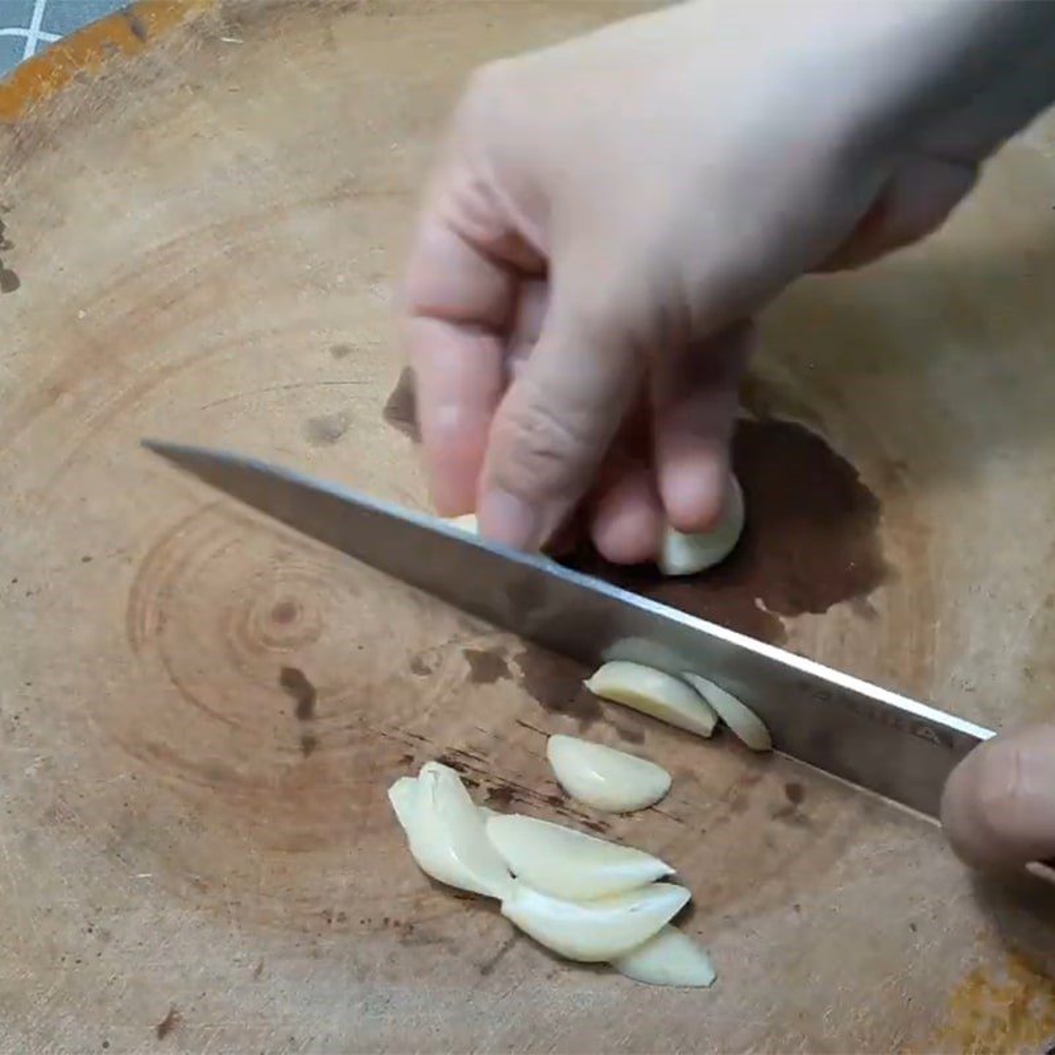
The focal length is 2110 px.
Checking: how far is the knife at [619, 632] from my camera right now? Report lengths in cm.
About 44.0 cm from the camera.
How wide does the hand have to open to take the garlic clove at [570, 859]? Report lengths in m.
About 0.013 m across.
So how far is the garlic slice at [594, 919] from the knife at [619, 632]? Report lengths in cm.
About 6.1 cm apart.
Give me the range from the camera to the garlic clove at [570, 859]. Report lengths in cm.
It's 42.3 cm away.
